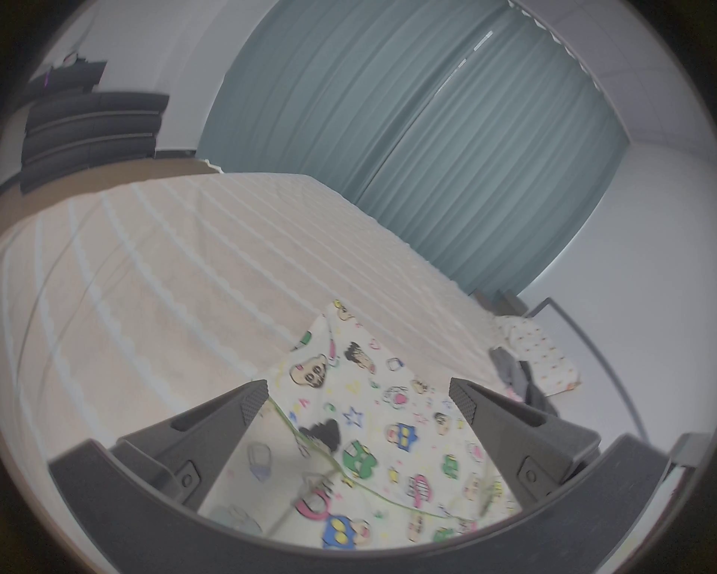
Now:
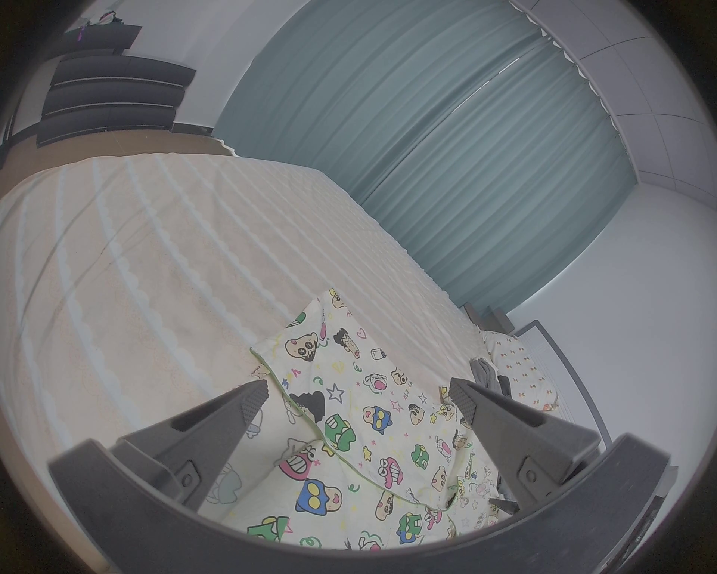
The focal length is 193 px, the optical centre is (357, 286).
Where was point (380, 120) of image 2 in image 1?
[362, 116]
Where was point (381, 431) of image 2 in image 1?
[406, 448]
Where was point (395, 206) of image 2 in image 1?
[390, 200]
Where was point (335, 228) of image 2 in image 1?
[331, 233]
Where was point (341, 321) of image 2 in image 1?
[350, 335]
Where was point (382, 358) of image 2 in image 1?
[400, 367]
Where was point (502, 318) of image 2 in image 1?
[513, 300]
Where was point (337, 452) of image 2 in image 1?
[358, 482]
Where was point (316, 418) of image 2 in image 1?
[331, 449]
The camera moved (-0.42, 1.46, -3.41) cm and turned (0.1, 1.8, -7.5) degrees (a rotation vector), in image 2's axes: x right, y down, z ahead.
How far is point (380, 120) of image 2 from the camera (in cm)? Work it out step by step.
In image 1: (362, 116)
Lens distortion: too large to triangulate
Depth ≈ 110.3 cm
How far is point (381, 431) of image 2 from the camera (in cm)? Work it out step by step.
In image 1: (406, 448)
Lens distortion: too large to triangulate
Depth ≈ 25.6 cm
